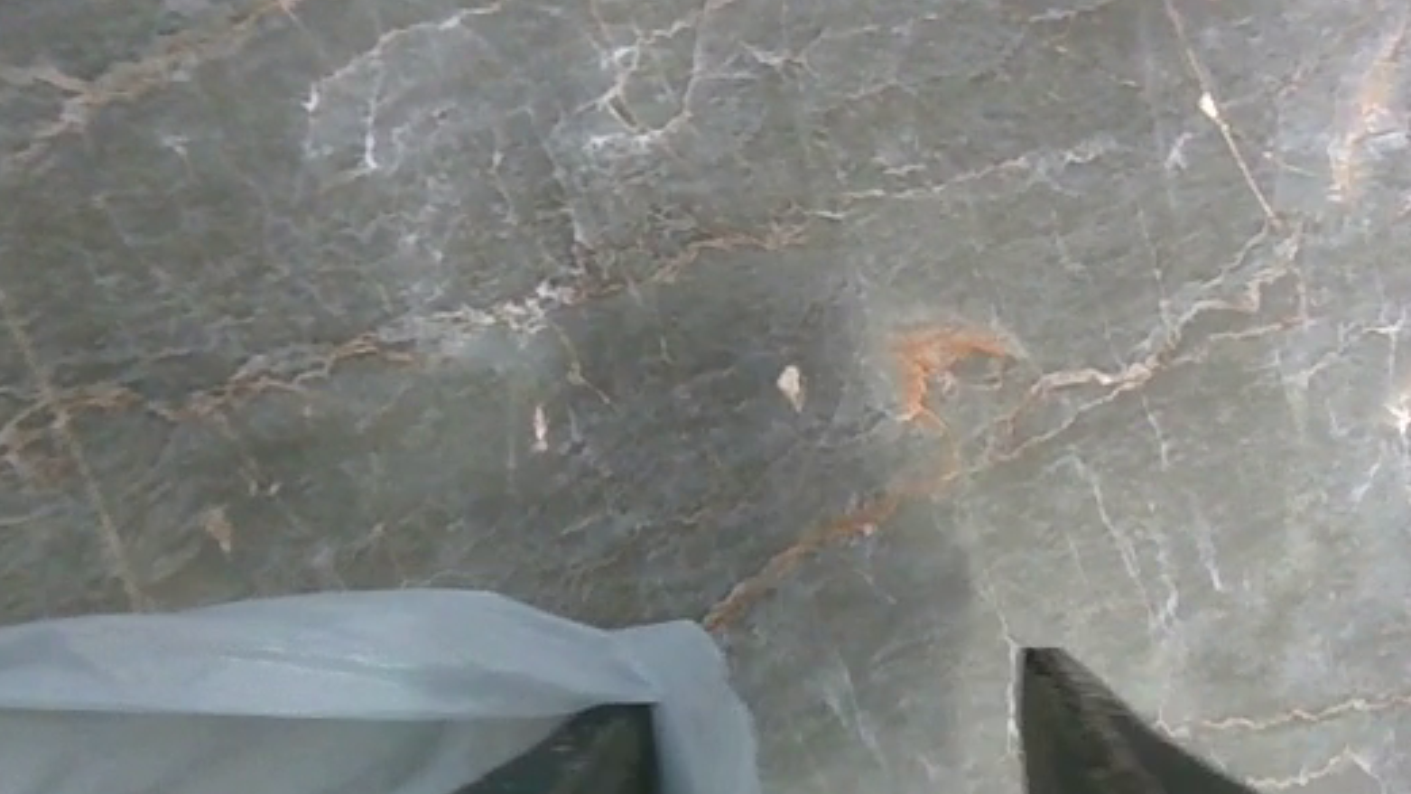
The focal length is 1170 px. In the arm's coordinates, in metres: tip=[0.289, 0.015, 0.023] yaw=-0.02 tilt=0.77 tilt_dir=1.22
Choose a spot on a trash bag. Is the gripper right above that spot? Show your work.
Trash bag: pixel (120, 760)
Spot straight below the gripper: (821, 640)
Error right in the picture ≈ -0.088 m
Error up in the picture ≈ -0.007 m
Picture right, in the arm's axes = (cos(yaw), sin(yaw)) = (cos(-0.02), sin(-0.02)) = (1.000, -0.020)
Picture up, in the arm's axes = (-sin(yaw), cos(yaw)) = (0.020, 1.000)
Move = error right × picture right + error up × picture up = -0.088 × (1.000, -0.020) + (-0.007) × (0.020, 1.000) = (-0.088, -0.005) m
Goal = tip + move = (0.289, 0.015) + (-0.088, -0.005) = (0.201, 0.010) m
Distance to move = √((-0.088)² + (-0.005)²) = 0.088 m
Lined up (within 0.02 m)? 0.088 ≥ 0.02, so no
